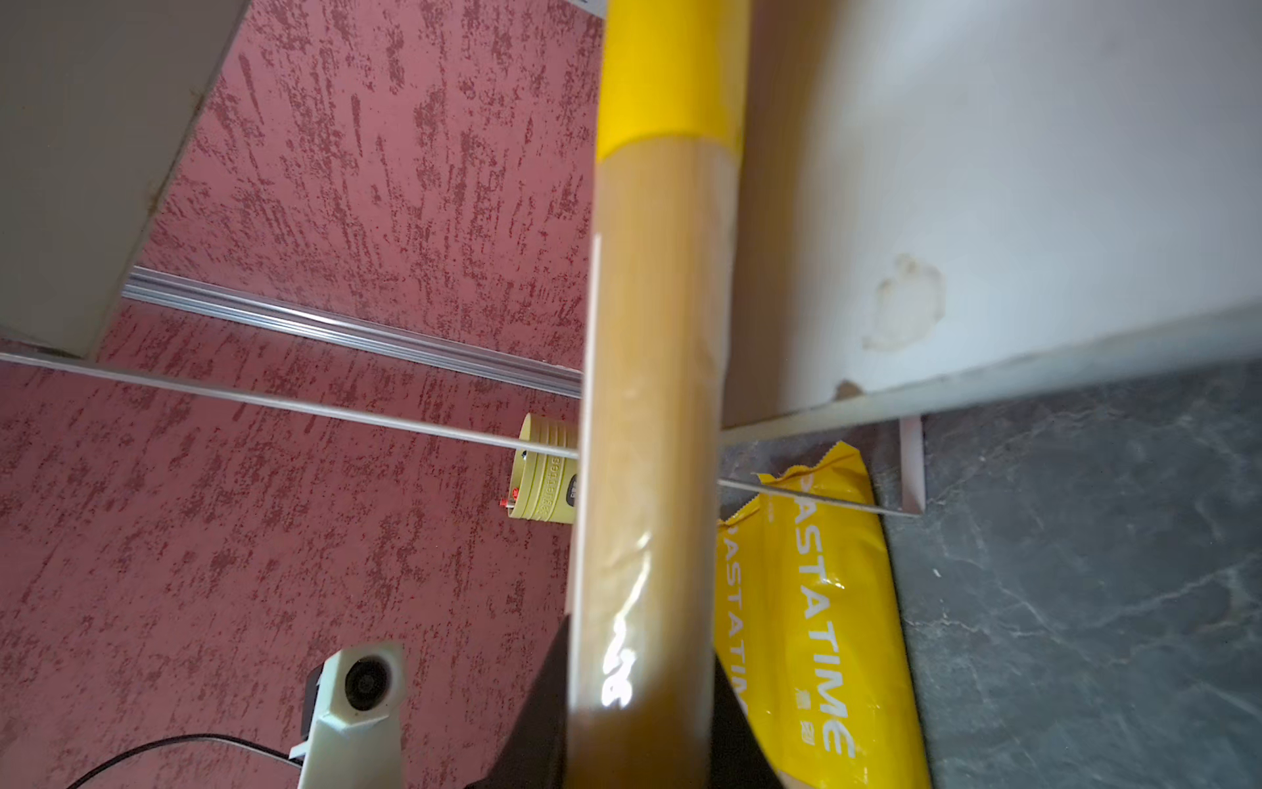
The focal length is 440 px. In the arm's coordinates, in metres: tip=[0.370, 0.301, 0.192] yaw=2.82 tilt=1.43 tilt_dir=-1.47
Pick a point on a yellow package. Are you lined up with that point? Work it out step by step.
Yellow package: pixel (808, 634)
Going straight down, the gripper lands at: (1153, 681)
Offset right in the picture ~ -0.113 m
Offset up in the picture ~ 0.030 m
Picture right, in the arm's axes = (cos(yaw), sin(yaw)) = (cos(2.82), sin(2.82)) = (-0.949, 0.316)
Picture up, in the arm's axes = (-sin(yaw), cos(yaw)) = (-0.316, -0.949)
Move = offset right * picture right + offset up * picture up = -0.113 * (-0.949, 0.316) + 0.030 * (-0.316, -0.949) = (0.098, -0.064) m
New position = tip + move = (0.370, 0.301) + (0.098, -0.064) = (0.468, 0.237) m
Distance to move = sqrt(0.098**2 + (-0.064)**2) = 0.117 m
Lined up (within 0.02 m)? 0.117 >= 0.02, so no
